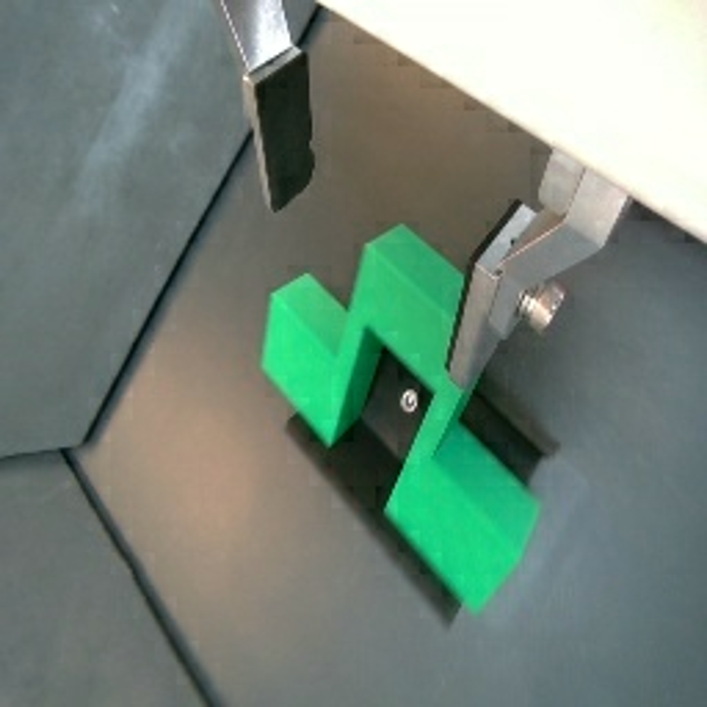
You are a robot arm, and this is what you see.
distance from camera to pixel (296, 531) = 28 centimetres
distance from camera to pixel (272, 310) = 25 centimetres
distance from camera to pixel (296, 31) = 32 centimetres
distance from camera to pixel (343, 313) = 25 centimetres
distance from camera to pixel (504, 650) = 24 centimetres
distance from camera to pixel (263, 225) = 32 centimetres
